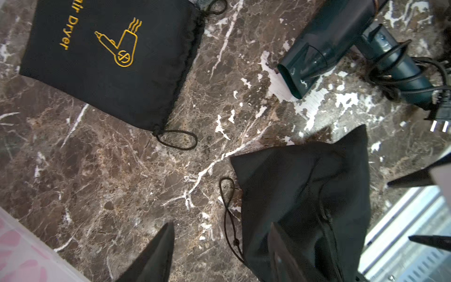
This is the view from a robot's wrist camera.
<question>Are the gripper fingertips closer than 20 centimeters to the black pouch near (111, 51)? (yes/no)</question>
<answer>no</answer>
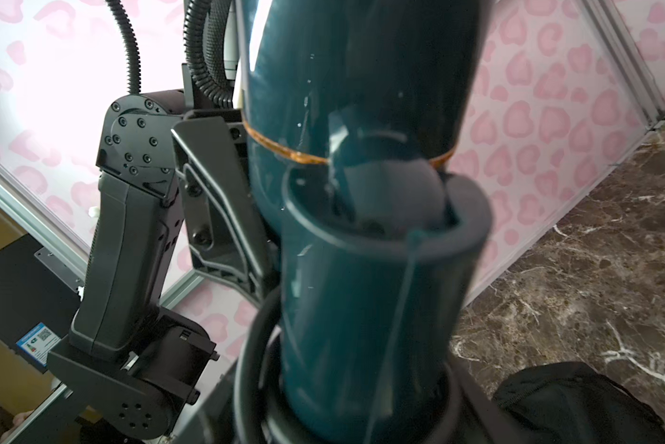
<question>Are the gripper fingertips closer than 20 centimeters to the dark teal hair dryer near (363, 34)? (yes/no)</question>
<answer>yes</answer>
